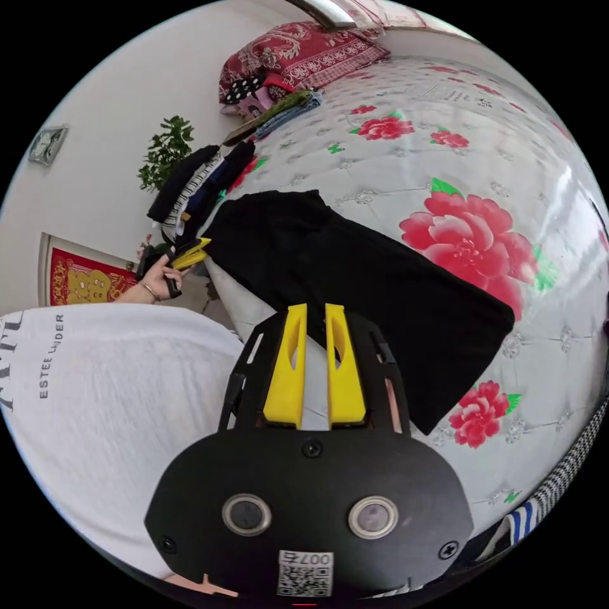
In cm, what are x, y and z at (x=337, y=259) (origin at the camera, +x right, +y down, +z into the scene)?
(5.2, -7.7, 26.3)

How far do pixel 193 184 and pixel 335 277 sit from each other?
66.0 cm

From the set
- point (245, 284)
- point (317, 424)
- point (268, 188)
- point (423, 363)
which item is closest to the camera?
point (423, 363)

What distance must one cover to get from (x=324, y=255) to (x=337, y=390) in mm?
240

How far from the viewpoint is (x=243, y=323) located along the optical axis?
1.128 feet

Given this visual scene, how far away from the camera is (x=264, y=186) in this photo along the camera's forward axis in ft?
1.48

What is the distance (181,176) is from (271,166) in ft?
1.09

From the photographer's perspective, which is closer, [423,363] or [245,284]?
[423,363]

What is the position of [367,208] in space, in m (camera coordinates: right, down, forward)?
(0.107, -0.170, 0.261)

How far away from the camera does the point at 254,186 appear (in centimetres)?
48.5

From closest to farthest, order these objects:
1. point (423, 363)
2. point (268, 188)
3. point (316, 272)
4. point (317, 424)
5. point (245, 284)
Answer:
1. point (423, 363)
2. point (317, 424)
3. point (316, 272)
4. point (245, 284)
5. point (268, 188)

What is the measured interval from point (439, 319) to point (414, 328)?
0.110ft

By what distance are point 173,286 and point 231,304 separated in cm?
16.6

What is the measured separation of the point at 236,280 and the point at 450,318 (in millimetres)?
399

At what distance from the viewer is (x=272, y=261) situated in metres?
0.32

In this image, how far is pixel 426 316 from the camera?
0.18 metres

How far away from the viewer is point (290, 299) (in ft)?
0.93

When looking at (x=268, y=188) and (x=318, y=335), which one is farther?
(x=268, y=188)

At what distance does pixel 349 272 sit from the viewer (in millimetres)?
249

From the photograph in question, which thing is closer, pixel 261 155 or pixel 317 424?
pixel 317 424

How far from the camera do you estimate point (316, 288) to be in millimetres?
267

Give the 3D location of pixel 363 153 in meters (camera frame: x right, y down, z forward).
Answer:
(0.133, -0.343, 0.291)

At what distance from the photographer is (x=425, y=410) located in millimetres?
158
